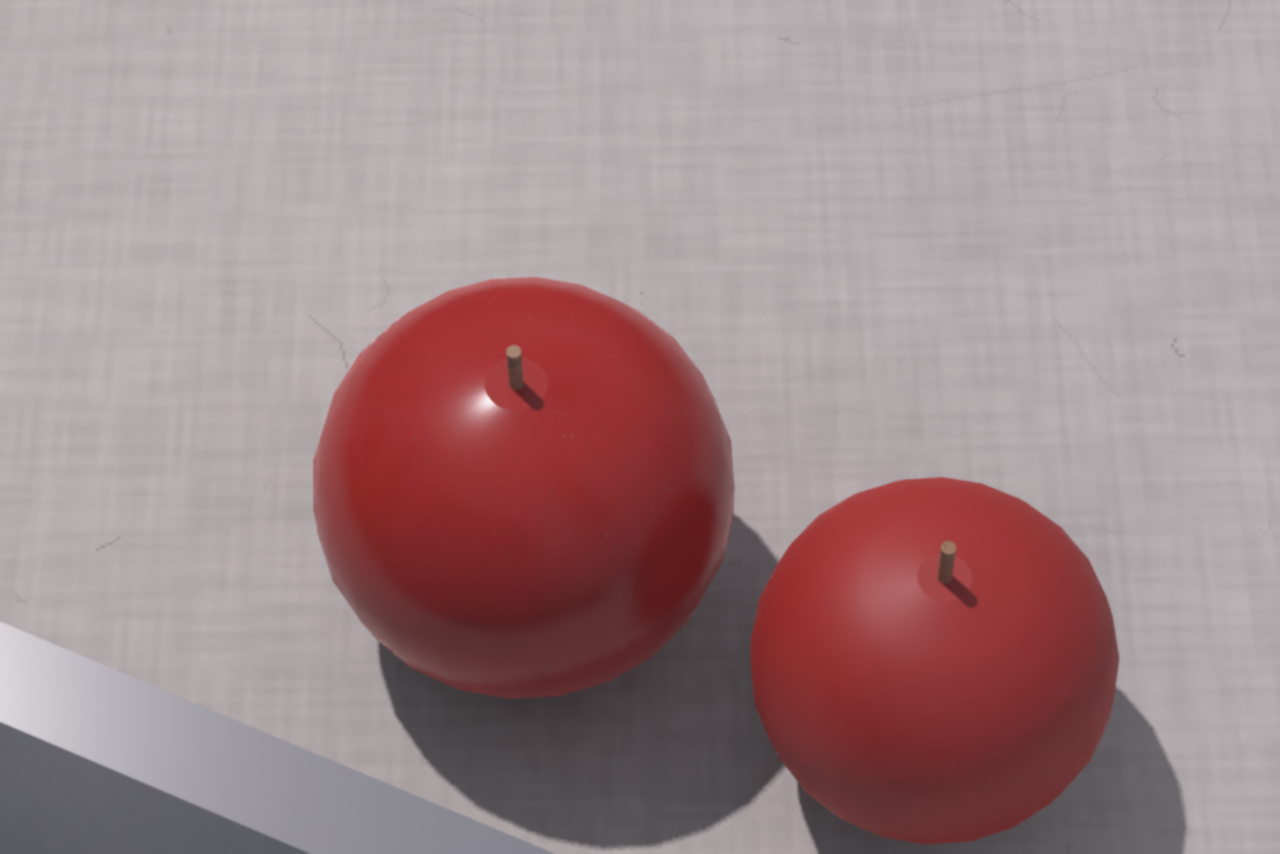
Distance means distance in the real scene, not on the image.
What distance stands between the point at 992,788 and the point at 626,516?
7.7cm

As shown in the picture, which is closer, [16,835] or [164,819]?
[164,819]

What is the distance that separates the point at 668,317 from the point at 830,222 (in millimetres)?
40

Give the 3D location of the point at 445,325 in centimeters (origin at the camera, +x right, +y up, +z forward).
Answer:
(-3.4, 1.8, 59.3)

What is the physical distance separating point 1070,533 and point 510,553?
12.5 centimetres

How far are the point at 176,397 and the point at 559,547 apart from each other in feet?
0.390

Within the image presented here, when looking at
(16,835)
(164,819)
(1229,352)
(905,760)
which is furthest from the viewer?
(1229,352)

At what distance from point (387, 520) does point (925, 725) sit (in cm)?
9.8

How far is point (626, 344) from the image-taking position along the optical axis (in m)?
0.593

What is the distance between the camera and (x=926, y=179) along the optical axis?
0.689m

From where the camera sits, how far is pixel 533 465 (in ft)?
1.890

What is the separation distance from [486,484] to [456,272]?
0.111 metres

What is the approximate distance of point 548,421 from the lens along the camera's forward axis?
57.9 centimetres

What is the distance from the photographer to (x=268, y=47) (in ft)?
2.325

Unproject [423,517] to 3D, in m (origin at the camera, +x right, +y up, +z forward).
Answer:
(-0.037, -0.015, 0.579)

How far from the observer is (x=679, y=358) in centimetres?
60.0

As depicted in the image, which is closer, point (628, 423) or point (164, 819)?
point (164, 819)

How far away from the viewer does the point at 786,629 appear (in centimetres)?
58.2

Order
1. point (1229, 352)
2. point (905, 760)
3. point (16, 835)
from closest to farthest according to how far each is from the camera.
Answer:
1. point (16, 835)
2. point (905, 760)
3. point (1229, 352)

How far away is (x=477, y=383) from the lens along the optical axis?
58.3cm

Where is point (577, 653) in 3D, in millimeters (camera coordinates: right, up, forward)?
(-11, -39, 589)

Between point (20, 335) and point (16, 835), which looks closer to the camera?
point (16, 835)

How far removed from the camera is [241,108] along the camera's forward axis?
70.0 cm
